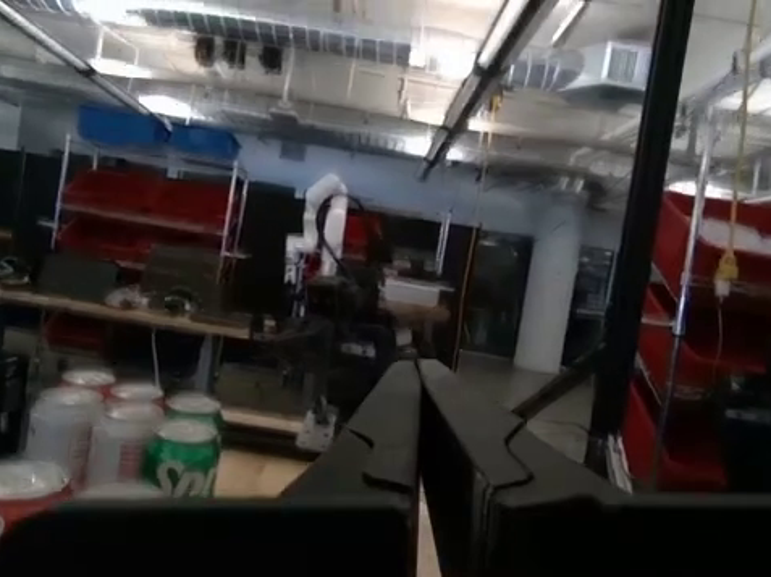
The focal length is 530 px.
Prompt: If x runs from the photo's left edge rightward, is the red can at (20, 487)'s x minus the green can at (181, 458)'s x positive?
Response: No.

Prompt: To make the green can at (181, 458)'s bounding box enclose the red can at (20, 487) as well, do you extend it on the right or left side?
Response: Left.

